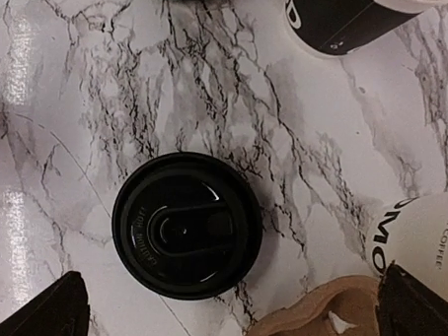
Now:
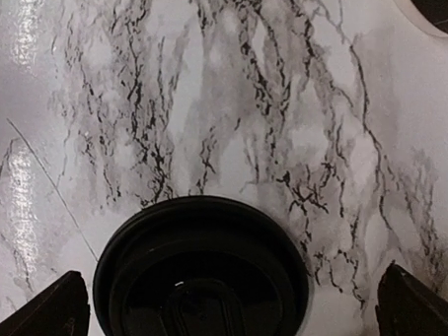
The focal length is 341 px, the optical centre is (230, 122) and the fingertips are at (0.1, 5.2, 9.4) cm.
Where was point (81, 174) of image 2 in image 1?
[101, 163]
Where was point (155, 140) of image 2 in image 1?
[147, 138]
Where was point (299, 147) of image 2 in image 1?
[237, 136]
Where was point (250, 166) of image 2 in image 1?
[207, 150]
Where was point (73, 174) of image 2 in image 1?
[96, 164]
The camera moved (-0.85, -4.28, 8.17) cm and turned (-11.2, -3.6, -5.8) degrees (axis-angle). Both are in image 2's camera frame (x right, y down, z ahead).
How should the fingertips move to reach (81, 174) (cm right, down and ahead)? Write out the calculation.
Match in image 1: (101, 163)
Lens distortion: noticeable, but triangulation still works here
Without the rotation = (101, 163) rotated by (11.2, 3.6, 5.8) degrees = (125, 84)
Shift in y = 84 - 174 = -90 px
Pixels from centre = 84 - 122 = -38 px
Depth = (focal length · move down - pixels from centre · move ahead) / shift = (341 · (-4.28) - (-38) · 8.17) / (-90) = (-1459.48 - (-310.46)) / (-90) = -1149.02 / (-90) = 12.8 cm
Right of the camera ≈ -6.0 cm
Down from the camera ≈ 2.1 cm
Offset = (right, down, depth) - fingertips = (-6.0, 2.1, 12.8) - (0.1, 5.2, 9.4) = (-6.1, -3.1, 3.4) cm
Between the fingers? no
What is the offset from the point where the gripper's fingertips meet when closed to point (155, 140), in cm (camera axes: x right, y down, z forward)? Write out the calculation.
Match in image 1: (147, 138)
Lens distortion: small
Without the rotation = (147, 138) rotated by (11.2, 3.6, 5.8) degrees = (171, 64)
Shift in y = 64 - 140 = -76 px
Pixels from centre = 64 - 122 = -58 px
Depth = (focal length · move down - pixels from centre · move ahead) / shift = (341 · (-4.28) - (-58) · 8.17) / (-76) = (-1459.48 - (-473.86)) / (-76) = -985.62 / (-76) = 13.0 cm
Right of the camera = (x - centre x) · depth / focal length = (155 - 230) · 13.0 / 341 = -2.9 cm
Down from the camera = (y - centre y) · depth / focal length = (140 - 122) · 13.0 / 341 = 0.7 cm
Offset = (right, down, depth) - fingertips = (-2.9, 0.7, 13.0) - (0.1, 5.2, 9.4) = (-3.0, -4.5, 3.6) cm
Between the fingers? no
